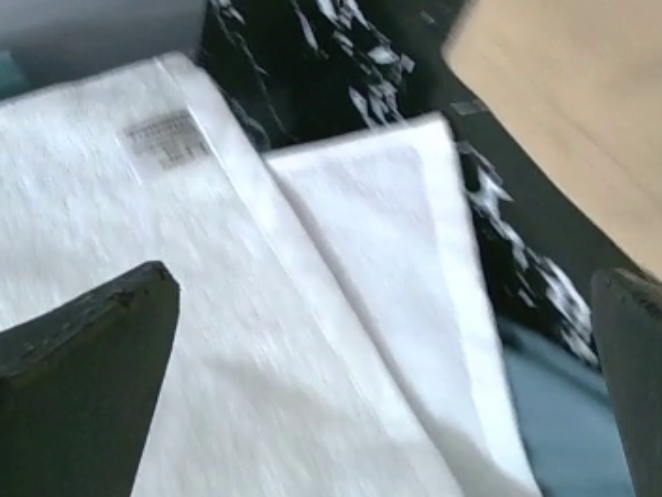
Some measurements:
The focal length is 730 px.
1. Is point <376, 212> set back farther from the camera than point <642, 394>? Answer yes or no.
yes
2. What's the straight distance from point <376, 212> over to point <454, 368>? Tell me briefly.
I get 7.3 cm.
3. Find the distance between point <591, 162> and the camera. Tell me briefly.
Roughly 24.0 cm.
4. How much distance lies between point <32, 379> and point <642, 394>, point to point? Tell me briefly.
It's about 9.1 cm.
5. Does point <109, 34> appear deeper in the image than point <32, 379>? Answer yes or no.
yes
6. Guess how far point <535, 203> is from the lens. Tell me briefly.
About 27.2 cm from the camera.
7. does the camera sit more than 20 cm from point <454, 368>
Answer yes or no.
yes
